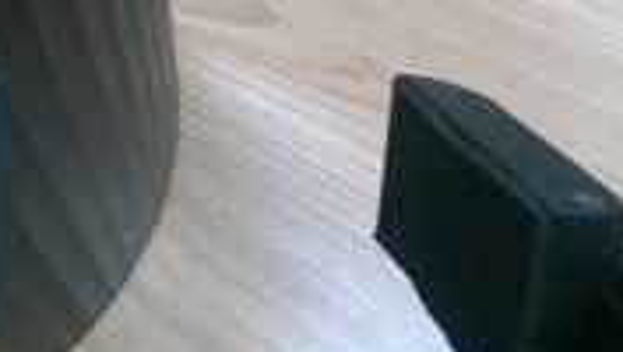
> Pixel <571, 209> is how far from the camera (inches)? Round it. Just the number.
3
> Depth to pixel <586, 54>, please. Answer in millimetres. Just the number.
232
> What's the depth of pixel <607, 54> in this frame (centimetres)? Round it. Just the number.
23
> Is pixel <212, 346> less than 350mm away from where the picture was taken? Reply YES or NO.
YES
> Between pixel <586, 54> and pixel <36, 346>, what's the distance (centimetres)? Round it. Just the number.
17
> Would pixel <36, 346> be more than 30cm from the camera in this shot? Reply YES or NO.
NO
